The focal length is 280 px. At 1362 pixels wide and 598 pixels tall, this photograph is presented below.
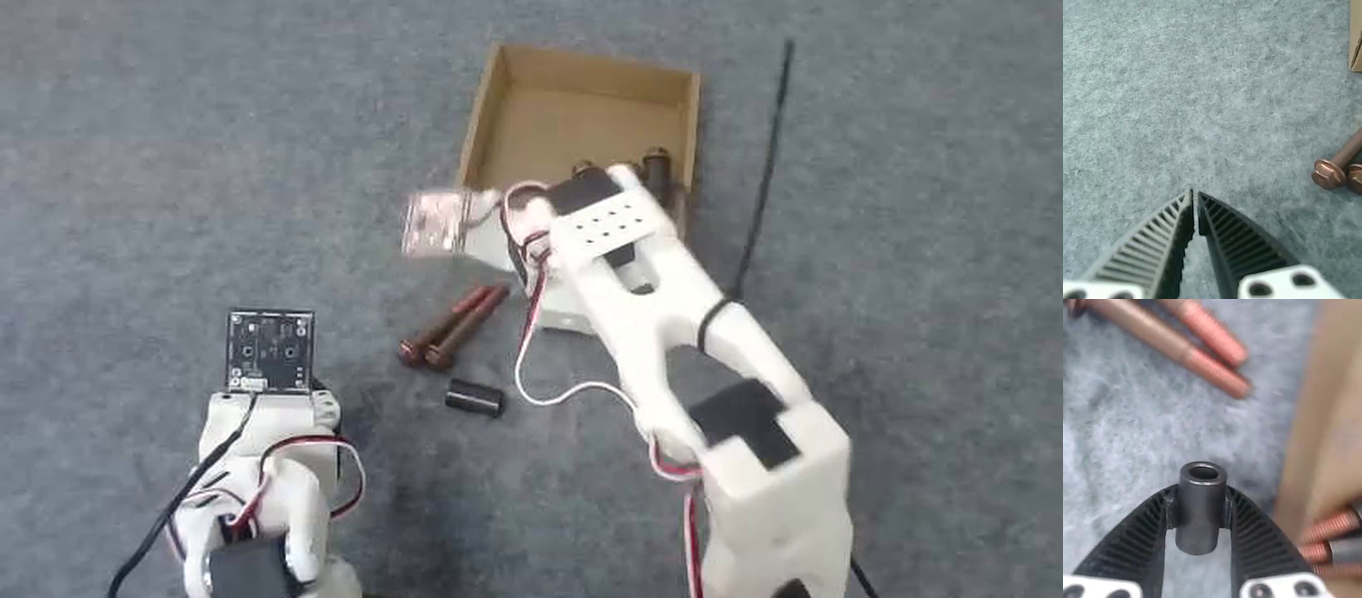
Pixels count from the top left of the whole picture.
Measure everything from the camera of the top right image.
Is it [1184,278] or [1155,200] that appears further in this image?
[1155,200]

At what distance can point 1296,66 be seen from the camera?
0.205m

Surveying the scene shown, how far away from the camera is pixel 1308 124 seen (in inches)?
7.18

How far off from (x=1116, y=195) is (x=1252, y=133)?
0.326ft

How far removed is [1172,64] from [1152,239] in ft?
0.558

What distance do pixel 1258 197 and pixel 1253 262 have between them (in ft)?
0.288

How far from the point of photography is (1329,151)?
17.2 centimetres

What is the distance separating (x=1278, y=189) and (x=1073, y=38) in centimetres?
23.6

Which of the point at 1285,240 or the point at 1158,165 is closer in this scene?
the point at 1285,240

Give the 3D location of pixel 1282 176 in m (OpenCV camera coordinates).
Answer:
(0.043, 0.017, 0.171)

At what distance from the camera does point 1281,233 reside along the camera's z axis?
0.158 meters

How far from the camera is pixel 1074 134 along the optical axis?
0.219 meters

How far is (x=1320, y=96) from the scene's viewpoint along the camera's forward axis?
0.190m

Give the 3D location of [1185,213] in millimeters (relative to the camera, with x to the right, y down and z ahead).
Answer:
(-10, 25, 109)

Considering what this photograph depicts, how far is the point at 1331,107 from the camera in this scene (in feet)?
0.605

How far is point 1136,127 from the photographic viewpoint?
21.0 centimetres

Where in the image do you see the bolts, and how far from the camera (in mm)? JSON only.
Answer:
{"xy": [1352, 145], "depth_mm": 162}

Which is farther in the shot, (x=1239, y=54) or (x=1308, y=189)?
(x=1239, y=54)
